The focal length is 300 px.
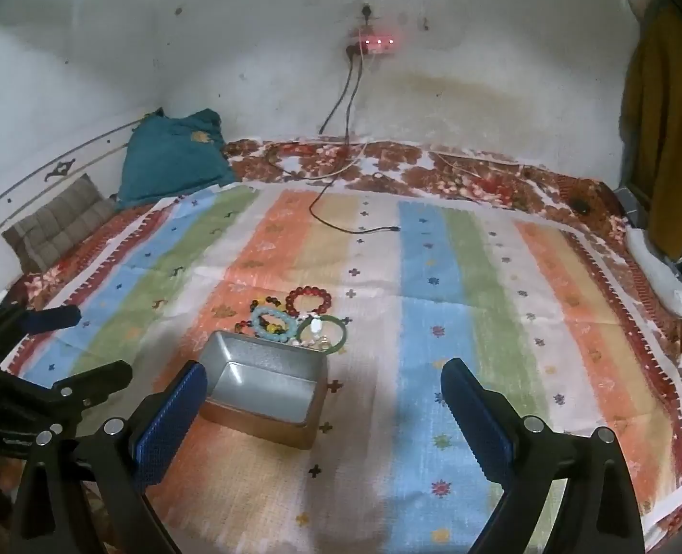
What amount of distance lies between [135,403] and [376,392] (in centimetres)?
30.9

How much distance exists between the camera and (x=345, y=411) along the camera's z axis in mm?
318

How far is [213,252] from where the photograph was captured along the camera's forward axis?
556mm

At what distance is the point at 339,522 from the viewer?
0.21 m

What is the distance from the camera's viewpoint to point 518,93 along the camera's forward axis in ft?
2.55

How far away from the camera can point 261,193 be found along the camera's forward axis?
77.4 cm

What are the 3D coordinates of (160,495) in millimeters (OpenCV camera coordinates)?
(-185, 226, 199)

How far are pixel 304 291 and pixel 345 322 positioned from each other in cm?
9.4

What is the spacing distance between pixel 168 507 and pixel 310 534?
0.480ft

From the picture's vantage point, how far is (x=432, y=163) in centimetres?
91.6

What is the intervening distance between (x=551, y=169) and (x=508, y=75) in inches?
16.21

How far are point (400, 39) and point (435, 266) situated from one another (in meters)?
0.83

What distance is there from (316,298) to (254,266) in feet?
0.47

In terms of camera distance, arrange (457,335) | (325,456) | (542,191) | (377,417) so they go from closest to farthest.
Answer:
1. (325,456)
2. (377,417)
3. (457,335)
4. (542,191)

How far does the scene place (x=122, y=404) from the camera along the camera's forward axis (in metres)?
0.28

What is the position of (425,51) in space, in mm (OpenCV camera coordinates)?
(299, -780, 773)

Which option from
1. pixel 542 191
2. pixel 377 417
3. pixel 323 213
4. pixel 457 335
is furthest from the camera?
pixel 542 191

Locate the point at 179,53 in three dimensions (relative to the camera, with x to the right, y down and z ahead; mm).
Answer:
(-681, -981, 862)

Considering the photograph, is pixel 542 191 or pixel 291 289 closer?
pixel 291 289

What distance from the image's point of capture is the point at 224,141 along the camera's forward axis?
3.649ft

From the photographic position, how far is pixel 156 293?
18.14 inches

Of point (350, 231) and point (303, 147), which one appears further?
point (303, 147)

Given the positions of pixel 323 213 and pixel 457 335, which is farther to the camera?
pixel 323 213
